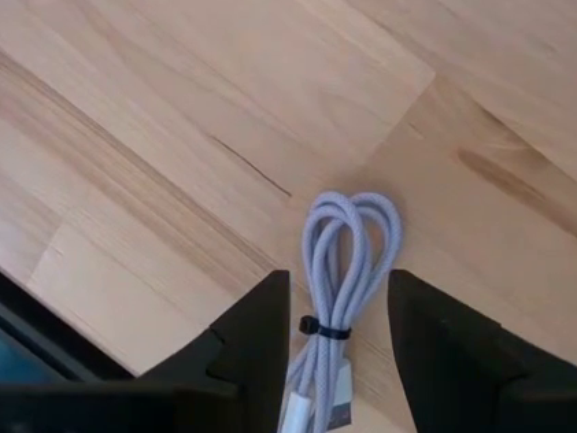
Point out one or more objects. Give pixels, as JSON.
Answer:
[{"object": "white bundled cable", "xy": [346, 232]}]

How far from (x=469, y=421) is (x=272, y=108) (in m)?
0.129

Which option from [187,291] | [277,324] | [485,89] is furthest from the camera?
[187,291]

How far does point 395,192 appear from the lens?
0.169 meters

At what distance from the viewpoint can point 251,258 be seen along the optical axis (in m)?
0.190

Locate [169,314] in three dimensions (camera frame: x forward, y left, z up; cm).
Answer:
(20.8, 5.5, -4.5)

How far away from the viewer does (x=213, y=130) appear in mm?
176

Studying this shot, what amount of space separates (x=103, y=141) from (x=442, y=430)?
0.544ft

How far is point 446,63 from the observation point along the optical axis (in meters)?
0.152

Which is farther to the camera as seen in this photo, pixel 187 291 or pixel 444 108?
pixel 187 291

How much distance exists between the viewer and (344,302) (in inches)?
6.79

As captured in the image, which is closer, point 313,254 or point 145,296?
point 313,254

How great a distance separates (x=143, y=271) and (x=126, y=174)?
4.5cm

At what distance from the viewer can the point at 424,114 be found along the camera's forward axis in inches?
6.23

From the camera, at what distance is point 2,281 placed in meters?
0.222

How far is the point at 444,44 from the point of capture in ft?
0.492

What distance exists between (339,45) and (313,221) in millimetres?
64

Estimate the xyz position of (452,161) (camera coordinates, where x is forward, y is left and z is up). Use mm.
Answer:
(161, -60, 20)
